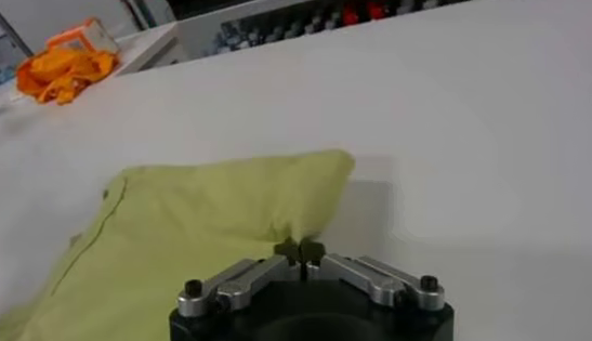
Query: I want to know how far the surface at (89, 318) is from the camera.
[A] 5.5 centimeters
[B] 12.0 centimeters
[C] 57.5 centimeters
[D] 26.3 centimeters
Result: D
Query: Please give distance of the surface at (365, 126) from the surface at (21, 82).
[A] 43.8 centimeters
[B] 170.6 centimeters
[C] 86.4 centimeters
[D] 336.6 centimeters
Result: C
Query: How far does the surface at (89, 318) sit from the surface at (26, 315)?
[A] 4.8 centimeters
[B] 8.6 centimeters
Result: B
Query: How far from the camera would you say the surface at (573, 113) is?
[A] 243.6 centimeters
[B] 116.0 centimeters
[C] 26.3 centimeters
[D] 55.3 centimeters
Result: C
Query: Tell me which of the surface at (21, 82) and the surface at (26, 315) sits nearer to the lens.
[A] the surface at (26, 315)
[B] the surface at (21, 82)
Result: A
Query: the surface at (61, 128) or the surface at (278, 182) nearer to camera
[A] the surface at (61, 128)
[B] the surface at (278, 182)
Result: B
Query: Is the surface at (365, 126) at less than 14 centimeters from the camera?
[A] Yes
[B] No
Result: B
